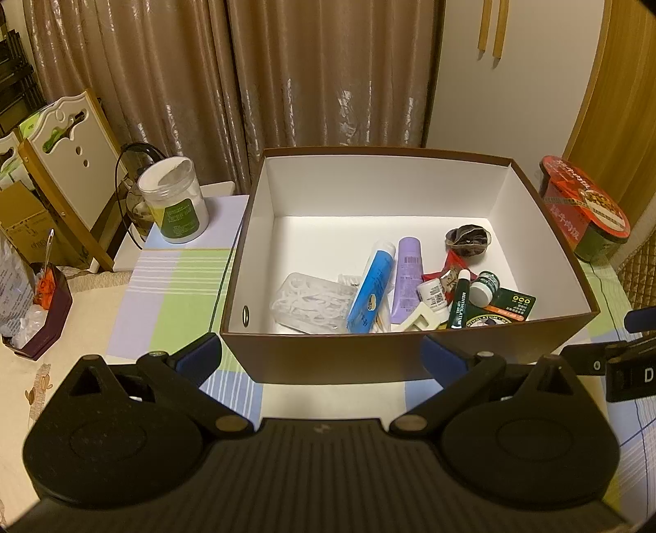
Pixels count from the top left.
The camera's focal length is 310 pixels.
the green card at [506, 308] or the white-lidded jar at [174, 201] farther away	white-lidded jar
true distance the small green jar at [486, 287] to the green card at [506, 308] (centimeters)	3.8
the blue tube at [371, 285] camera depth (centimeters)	30.4
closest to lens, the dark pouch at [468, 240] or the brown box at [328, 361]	brown box
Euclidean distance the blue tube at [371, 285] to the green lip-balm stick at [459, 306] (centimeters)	10.3
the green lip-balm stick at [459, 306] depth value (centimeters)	30.8
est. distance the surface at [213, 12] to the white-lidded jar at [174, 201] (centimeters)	95.6
